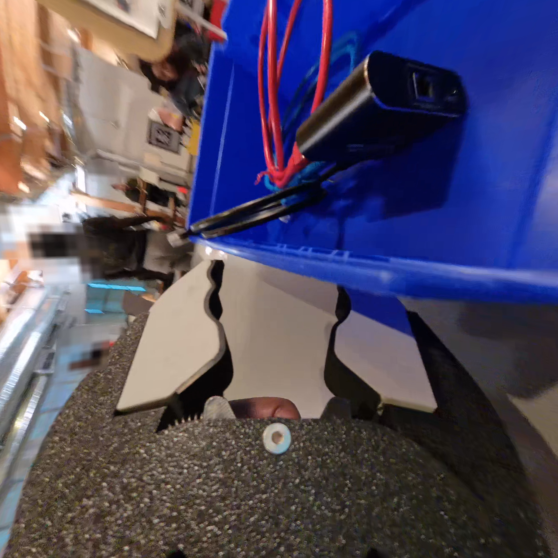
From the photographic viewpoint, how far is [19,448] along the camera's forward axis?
467.5 centimetres

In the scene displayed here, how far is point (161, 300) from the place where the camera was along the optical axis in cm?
9.4

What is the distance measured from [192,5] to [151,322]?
9.522ft

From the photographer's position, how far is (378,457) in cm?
4.7

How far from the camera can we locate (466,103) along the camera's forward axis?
0.404 ft

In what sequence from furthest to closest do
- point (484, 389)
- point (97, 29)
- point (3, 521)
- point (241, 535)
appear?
point (3, 521) > point (97, 29) > point (484, 389) > point (241, 535)

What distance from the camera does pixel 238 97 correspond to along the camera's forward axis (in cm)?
25.7

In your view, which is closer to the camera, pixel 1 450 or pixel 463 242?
pixel 463 242

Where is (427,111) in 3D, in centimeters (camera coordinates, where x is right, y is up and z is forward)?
(7.0, 7.9, 11.0)

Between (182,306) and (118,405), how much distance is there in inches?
1.51

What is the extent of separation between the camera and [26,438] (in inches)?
192.50

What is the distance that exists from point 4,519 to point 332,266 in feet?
24.154

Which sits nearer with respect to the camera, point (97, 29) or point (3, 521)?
point (97, 29)

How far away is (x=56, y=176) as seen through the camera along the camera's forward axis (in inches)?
188.54

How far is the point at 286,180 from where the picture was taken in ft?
0.570

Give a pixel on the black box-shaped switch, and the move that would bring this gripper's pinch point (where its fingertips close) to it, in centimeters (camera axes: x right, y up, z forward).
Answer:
(371, 105), offset (4.0, 6.4, -4.4)

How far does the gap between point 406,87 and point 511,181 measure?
0.207 ft

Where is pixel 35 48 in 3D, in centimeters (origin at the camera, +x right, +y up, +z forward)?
(-424.8, 402.5, 408.1)
